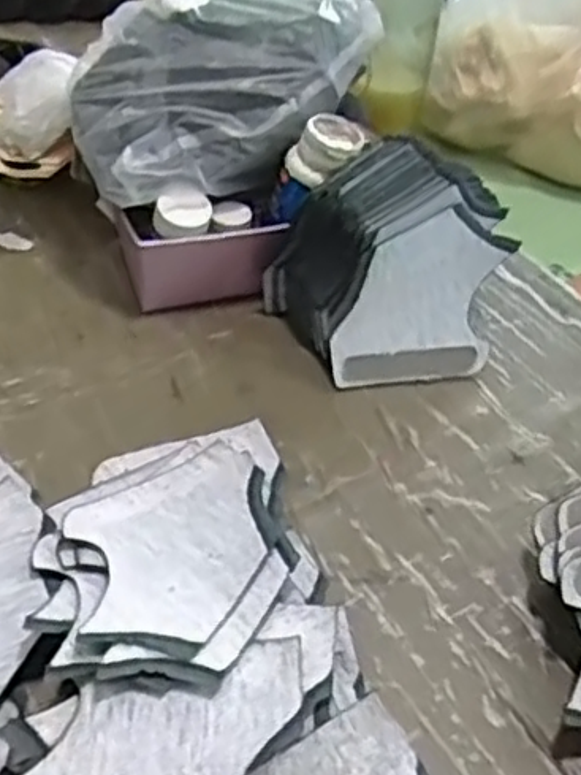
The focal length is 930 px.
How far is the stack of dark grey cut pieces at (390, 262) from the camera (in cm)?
61.0
